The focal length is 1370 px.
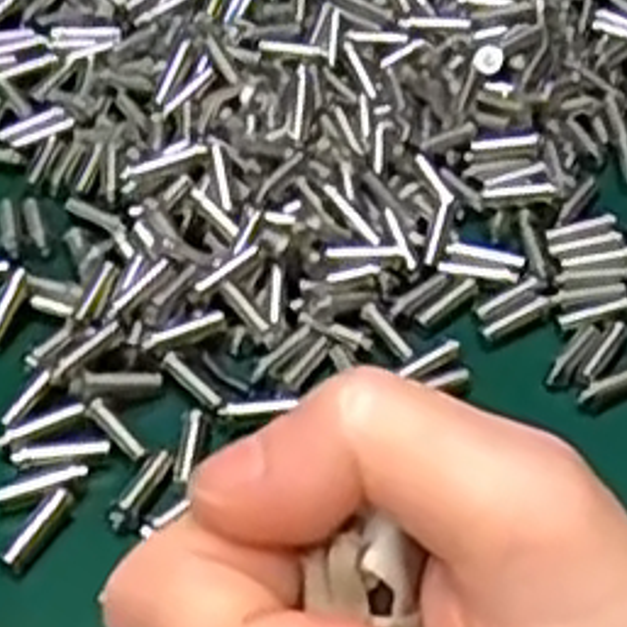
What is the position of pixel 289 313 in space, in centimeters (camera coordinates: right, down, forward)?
(-0.6, 0.0, 34.2)

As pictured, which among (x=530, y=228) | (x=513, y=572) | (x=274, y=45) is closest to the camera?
(x=513, y=572)

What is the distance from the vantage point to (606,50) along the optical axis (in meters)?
0.418

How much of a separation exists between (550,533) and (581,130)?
24.7 cm

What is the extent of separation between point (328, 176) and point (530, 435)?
19.4 cm

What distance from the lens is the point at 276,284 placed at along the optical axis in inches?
13.51

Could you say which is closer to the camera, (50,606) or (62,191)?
(50,606)

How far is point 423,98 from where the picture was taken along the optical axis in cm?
40.1

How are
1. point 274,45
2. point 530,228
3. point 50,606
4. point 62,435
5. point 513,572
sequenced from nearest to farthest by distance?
point 513,572 < point 50,606 < point 62,435 < point 530,228 < point 274,45

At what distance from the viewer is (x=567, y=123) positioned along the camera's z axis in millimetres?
391

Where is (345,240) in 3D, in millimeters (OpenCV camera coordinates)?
(8, -19, 350)

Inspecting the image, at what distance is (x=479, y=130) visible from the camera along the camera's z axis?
38.8 centimetres

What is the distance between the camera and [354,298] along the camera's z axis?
341mm

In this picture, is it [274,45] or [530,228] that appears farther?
[274,45]

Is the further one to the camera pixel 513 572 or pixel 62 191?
pixel 62 191

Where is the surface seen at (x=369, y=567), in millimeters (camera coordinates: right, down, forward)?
(7, 33, 178)

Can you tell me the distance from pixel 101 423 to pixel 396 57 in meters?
0.159

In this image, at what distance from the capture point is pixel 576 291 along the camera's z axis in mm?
343

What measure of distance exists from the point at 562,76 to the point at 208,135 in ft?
0.366

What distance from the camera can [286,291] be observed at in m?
0.344

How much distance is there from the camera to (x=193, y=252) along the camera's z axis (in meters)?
0.353

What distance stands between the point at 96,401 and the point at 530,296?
109 millimetres

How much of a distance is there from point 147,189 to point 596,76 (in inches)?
5.53
